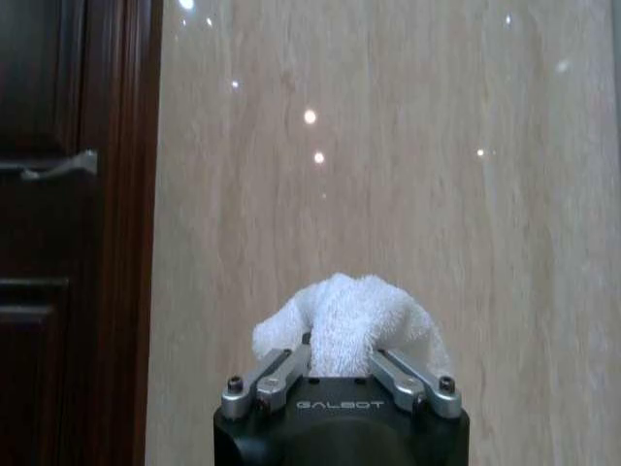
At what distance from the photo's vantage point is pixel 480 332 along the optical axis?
0.357 m

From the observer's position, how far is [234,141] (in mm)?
386

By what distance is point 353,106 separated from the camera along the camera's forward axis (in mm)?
383

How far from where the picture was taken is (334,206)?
37.7 cm

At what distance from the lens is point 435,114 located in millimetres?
377

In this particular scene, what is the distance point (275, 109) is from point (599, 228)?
1.283ft

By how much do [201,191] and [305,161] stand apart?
0.130 meters

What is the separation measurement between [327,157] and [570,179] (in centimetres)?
28.4

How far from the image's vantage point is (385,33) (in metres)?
0.386

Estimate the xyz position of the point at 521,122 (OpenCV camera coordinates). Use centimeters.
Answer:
(24.9, -10.4, 37.0)

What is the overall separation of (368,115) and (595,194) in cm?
27.0

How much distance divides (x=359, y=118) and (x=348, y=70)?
0.157ft

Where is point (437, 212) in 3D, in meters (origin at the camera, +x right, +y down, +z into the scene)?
(0.148, -0.025, 0.371)

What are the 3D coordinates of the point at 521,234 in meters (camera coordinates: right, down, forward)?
(0.243, -0.005, 0.363)

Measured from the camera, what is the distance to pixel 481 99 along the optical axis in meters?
0.375

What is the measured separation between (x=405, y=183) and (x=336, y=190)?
8.2 cm

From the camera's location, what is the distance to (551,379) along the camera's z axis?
1.143 ft

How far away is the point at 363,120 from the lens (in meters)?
0.382
